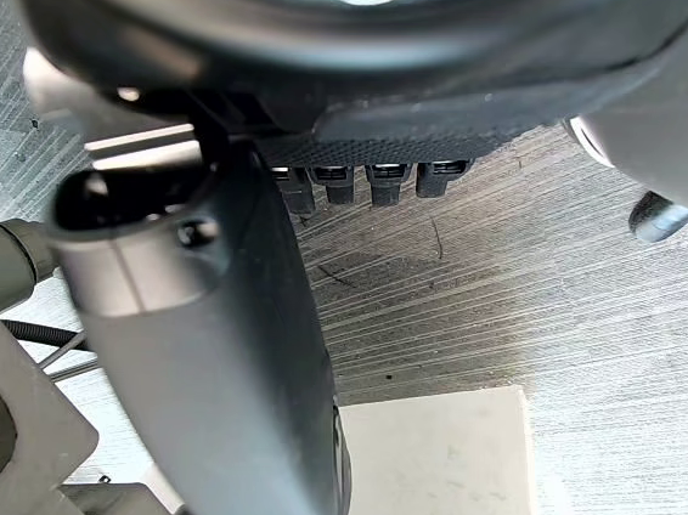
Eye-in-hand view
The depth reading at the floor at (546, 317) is 68.5 cm.
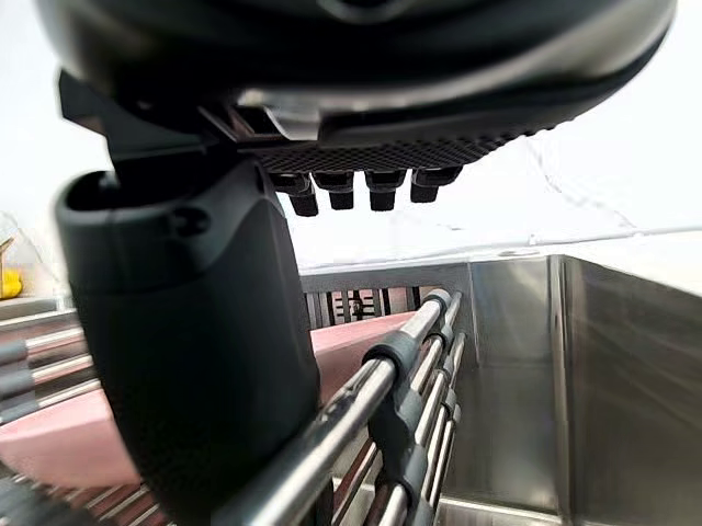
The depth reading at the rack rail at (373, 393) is 7.7 cm.
